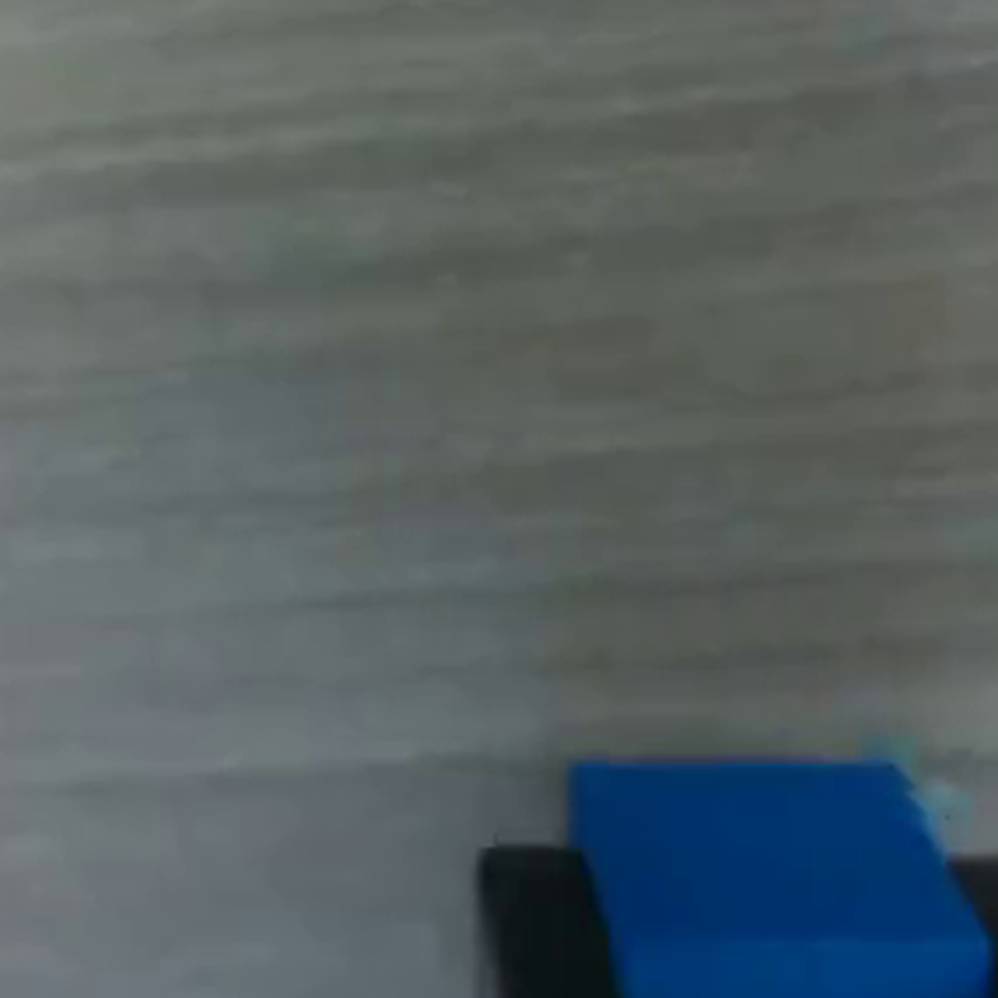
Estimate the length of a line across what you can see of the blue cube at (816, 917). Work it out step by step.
Physical size ≈ 2.5 cm
Endpoints: (607, 917), (975, 917)
Apparent size = 975 - 607 = 368 px
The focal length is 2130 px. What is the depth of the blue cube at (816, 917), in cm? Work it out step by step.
Distance = focal length × physical size / apparent size = 2130 × 2.5 / 368 = 14.5 cm
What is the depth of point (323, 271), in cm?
17.3
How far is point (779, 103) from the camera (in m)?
0.164
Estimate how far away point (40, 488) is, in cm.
18.1
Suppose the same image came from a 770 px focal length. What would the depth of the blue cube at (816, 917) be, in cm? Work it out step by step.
Distance = focal length × physical size / apparent size = 770 × 2.5 / 368 = 5.2 cm
